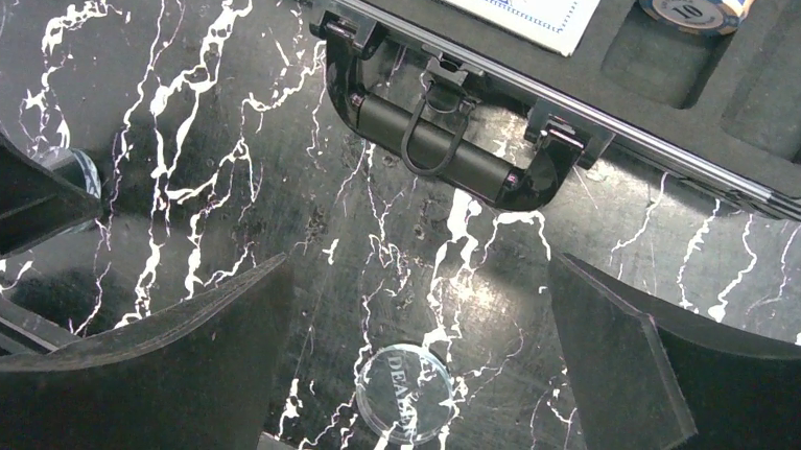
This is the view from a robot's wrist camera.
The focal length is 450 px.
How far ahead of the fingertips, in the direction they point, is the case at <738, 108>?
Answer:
About 7.5 centimeters.
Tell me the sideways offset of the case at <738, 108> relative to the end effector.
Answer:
Just about 14.6 centimeters to the right.
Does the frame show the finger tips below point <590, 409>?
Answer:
No.
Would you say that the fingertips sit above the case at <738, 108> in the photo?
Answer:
No.
